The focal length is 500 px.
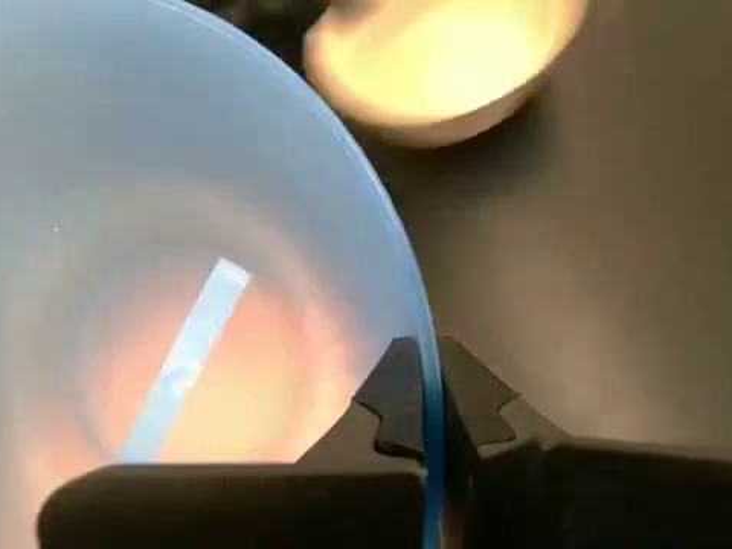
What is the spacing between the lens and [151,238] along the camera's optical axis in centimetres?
16.3

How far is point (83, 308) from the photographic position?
164 mm

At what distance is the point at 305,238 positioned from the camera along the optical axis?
14.5cm

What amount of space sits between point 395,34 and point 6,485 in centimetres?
37.0

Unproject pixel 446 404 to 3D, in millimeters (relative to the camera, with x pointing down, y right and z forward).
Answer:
(21, 13, 80)

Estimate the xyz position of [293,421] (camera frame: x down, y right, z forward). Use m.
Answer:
(0.047, -0.023, 0.158)

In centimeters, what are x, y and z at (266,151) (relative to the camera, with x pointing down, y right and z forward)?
(-3.3, -2.7, 13.3)

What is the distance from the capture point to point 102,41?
0.12m

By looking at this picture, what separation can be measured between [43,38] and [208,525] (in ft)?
0.46

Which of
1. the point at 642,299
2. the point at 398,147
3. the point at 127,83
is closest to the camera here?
the point at 127,83

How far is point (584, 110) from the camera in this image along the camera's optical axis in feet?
1.18

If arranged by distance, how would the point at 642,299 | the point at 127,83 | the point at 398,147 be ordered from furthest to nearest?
1. the point at 398,147
2. the point at 642,299
3. the point at 127,83

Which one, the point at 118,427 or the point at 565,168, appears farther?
the point at 565,168

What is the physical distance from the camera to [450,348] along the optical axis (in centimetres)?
9.8

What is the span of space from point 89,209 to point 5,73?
0.04 m

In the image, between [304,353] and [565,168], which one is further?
[565,168]

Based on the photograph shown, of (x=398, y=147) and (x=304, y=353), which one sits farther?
(x=398, y=147)

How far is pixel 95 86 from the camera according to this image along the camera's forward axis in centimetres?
13.3

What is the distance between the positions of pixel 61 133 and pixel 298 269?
0.08 meters

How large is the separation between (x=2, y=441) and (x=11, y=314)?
0.133 feet

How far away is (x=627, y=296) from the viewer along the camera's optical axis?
0.31 m

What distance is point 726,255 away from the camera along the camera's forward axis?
0.989 feet

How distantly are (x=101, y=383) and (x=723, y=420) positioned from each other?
0.31 meters
